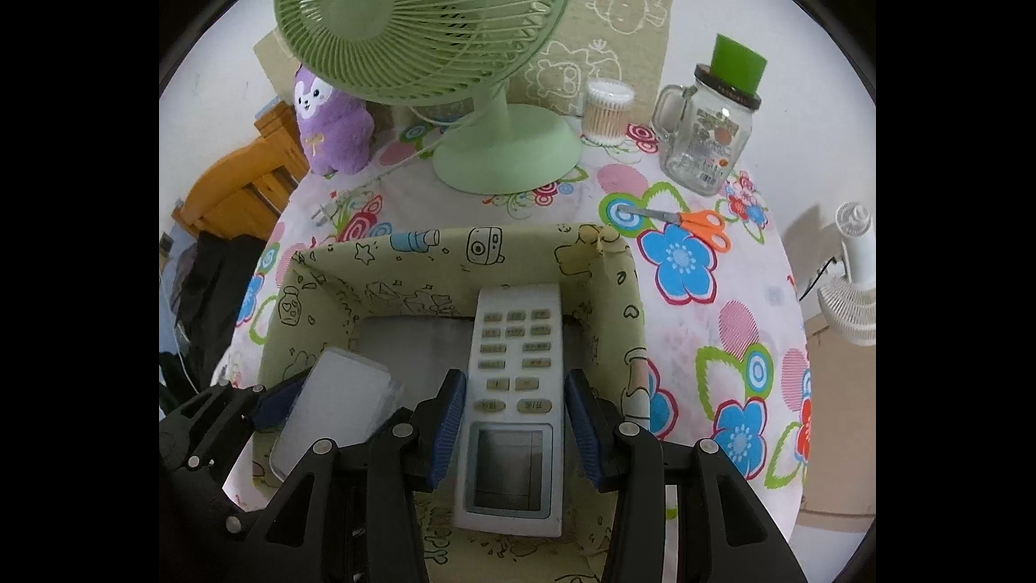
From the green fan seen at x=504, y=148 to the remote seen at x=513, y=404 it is 25 cm.
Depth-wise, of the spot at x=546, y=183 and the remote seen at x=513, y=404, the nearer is the remote seen at x=513, y=404.
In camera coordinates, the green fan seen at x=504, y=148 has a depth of 26 cm.
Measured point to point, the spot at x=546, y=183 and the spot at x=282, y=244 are 36 cm apart.
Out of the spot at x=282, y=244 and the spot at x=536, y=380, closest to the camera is the spot at x=536, y=380.
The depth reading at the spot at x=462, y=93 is 15 cm.
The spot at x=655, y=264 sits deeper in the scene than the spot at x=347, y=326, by 4 cm.
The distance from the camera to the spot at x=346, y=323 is 18 cm.
